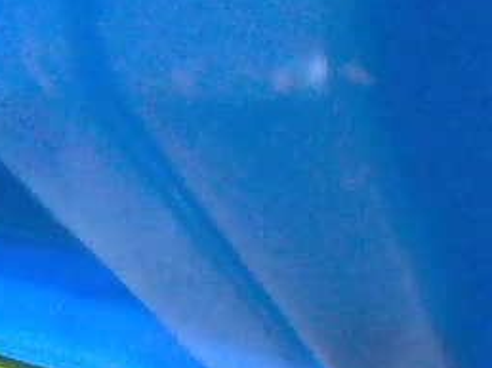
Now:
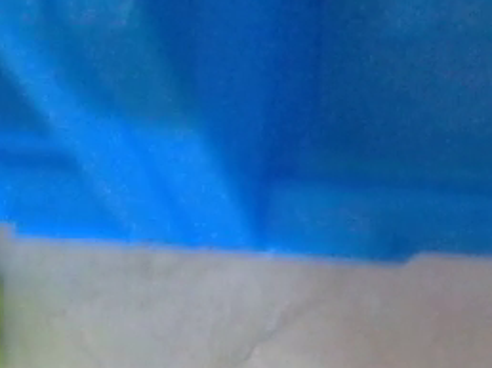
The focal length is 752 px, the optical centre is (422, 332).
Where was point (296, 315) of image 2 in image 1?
out of view
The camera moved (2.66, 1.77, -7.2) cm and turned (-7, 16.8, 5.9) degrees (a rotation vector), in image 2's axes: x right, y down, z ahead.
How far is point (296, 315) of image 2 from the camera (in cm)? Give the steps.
Match in image 1: out of view, so can't triangulate
Depth by eye ≈ 21.3 cm
